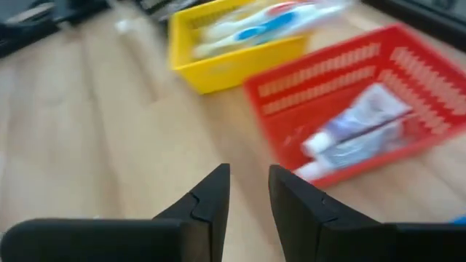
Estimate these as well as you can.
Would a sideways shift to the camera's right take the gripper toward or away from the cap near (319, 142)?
toward

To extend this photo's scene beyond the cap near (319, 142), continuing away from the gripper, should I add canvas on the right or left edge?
right

